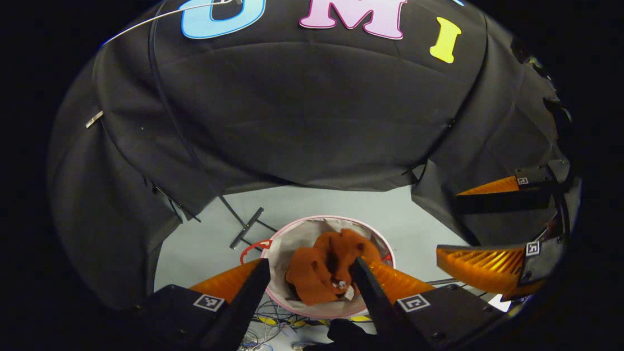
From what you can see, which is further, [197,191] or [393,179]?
[393,179]

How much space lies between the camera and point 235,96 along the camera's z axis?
1.738 feet

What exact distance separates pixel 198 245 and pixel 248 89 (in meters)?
1.046

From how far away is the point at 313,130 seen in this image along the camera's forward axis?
27.75 inches

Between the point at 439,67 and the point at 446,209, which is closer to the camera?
the point at 439,67

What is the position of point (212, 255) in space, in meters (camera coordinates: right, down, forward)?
(-0.598, 0.544, 0.859)

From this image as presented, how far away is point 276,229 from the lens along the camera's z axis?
38.94 inches

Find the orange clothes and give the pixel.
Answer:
(324, 266)

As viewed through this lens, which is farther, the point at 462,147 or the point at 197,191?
the point at 197,191

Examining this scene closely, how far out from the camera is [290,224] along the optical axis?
0.524m

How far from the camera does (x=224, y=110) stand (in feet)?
1.860

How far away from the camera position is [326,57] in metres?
0.449

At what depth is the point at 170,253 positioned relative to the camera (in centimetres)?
84.3

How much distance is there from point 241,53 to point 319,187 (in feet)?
3.097

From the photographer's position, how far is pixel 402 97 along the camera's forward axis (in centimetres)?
58.2

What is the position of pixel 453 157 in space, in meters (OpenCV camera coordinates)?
(0.750, -0.113, 0.730)

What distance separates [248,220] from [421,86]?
46.93 inches

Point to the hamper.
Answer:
(329, 311)

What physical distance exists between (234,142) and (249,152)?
0.092 metres
